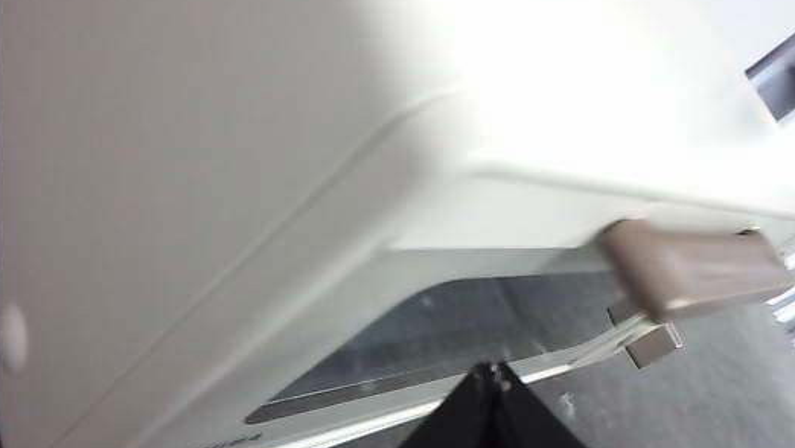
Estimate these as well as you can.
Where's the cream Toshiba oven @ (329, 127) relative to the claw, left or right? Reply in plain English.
Aligning the TCP with the cream Toshiba oven @ (329, 127) requires a shift to the left.
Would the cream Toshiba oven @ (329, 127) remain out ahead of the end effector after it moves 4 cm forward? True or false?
False.
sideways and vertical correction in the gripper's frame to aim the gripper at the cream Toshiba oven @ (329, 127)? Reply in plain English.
In the gripper frame, pointing the fingers straight at the cream Toshiba oven @ (329, 127) calls for a shift of 2.9 cm to the left and 4.8 cm up.
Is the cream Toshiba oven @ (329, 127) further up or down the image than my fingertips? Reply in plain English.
The cream Toshiba oven @ (329, 127) is further up in the image.
